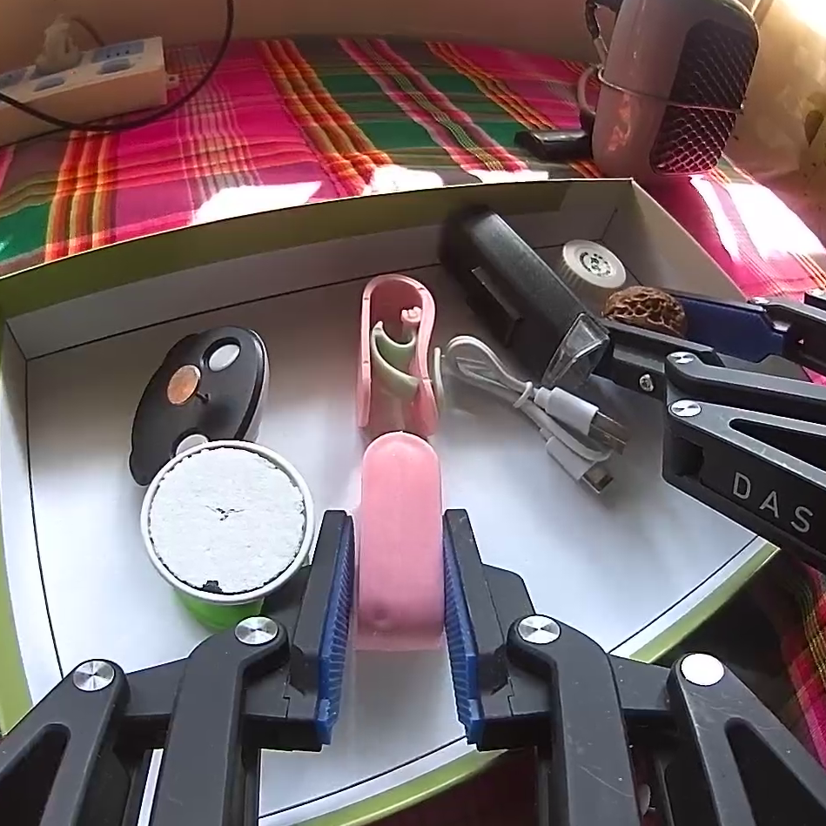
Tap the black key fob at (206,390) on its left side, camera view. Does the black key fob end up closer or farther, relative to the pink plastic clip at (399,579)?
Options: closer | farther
closer

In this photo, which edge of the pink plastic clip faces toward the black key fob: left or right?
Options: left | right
left

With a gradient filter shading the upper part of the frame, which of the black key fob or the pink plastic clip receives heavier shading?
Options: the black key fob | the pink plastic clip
the black key fob

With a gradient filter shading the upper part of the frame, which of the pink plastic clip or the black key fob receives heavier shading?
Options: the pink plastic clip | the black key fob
the black key fob

